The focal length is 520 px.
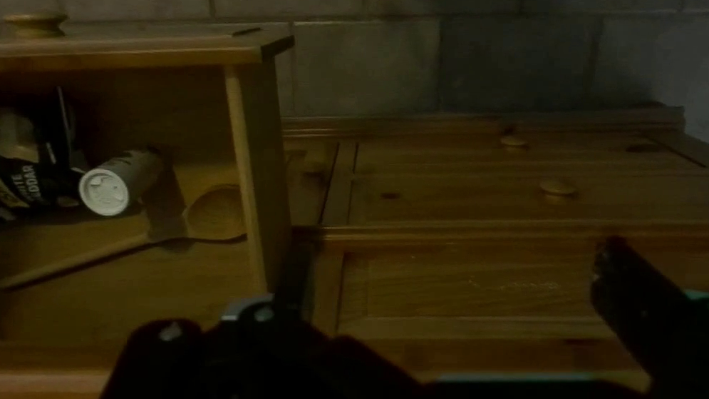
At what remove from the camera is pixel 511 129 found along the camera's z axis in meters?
0.992

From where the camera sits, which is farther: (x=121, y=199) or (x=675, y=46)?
(x=675, y=46)

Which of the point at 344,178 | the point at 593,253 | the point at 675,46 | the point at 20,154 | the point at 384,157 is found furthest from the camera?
the point at 675,46

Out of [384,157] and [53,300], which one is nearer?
[53,300]

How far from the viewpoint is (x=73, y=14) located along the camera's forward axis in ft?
3.472

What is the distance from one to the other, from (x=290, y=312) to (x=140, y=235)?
1.521 ft

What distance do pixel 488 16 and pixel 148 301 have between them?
831 mm

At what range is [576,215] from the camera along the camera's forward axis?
620mm

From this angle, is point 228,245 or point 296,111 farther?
point 296,111

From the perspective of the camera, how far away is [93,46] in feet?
1.181

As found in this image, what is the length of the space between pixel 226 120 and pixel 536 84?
2.604 ft

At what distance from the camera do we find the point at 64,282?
1.795 feet

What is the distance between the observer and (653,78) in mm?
1066

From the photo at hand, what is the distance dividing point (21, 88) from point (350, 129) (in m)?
0.635

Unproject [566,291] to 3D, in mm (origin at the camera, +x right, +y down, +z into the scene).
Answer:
(189, 82, 468)

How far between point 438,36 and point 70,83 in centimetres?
75.6

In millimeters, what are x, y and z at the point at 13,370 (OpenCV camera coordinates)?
(-199, 100, 309)

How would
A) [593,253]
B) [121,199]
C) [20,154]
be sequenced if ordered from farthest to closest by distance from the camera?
[593,253], [20,154], [121,199]

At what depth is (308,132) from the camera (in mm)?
1025

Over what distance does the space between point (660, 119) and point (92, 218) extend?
1003 millimetres

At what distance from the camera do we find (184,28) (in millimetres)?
1060

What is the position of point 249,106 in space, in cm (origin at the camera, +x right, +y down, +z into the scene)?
(-7.8, -6.9, 38.8)

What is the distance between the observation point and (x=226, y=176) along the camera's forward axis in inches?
20.02
